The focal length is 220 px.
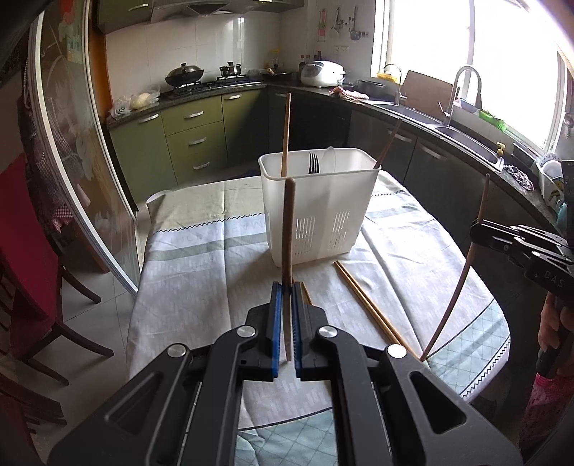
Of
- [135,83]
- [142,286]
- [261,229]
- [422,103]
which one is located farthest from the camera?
[135,83]

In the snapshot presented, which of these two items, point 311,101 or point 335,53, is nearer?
point 311,101

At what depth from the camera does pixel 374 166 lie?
251 millimetres

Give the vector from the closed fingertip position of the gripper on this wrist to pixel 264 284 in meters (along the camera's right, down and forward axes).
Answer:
(-0.030, 0.037, 0.184)

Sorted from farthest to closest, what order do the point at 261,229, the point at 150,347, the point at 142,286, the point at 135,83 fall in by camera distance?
the point at 135,83, the point at 261,229, the point at 142,286, the point at 150,347

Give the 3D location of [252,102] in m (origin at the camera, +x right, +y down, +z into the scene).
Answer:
(-0.266, -1.075, 1.552)

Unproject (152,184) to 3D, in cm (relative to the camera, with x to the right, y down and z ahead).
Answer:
(-106.8, -40.5, 152.0)

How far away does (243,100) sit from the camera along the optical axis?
150.1 centimetres

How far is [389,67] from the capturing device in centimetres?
115.2

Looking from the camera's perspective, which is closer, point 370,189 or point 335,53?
point 370,189

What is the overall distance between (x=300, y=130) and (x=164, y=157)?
1045mm

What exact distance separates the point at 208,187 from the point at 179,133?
126.2cm

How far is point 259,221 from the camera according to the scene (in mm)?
412

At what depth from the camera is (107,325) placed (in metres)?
0.87

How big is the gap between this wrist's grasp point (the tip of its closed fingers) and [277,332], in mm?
48

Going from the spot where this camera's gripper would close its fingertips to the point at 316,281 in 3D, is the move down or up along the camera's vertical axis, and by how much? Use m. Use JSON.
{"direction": "down", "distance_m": 0.034}

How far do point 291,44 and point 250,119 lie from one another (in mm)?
986

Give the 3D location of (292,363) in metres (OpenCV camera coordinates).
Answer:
(0.009, 0.155, 0.233)

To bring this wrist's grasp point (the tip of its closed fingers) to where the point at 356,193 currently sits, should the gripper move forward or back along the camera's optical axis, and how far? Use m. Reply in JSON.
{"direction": "forward", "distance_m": 0.131}

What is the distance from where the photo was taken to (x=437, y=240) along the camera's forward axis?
1.245ft

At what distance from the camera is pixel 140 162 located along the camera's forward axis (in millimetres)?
1338

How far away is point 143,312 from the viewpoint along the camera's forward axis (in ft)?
0.87

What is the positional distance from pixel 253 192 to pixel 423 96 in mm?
1352

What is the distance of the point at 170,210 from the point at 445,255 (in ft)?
1.91

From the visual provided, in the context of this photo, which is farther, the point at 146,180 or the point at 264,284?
the point at 146,180

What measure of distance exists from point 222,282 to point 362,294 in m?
0.21

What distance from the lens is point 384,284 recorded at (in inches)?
12.28
